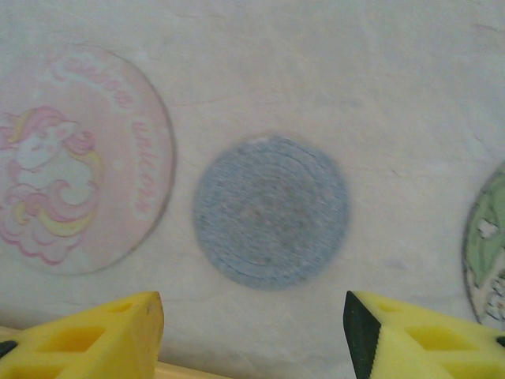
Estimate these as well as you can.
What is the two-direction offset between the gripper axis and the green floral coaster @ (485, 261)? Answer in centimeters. 14.6 centimeters to the right / 5.2 centimeters down
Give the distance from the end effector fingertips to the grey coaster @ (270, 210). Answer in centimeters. 12.2 centimeters
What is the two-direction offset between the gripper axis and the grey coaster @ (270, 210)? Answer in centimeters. 1.2 centimeters to the right / 3.3 centimeters down
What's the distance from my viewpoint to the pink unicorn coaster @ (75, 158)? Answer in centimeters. 24.3 centimeters
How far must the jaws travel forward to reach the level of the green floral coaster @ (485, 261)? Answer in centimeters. 8.6 centimeters
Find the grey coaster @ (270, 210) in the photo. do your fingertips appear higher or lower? lower
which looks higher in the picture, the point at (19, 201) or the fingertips the point at (19, 201)
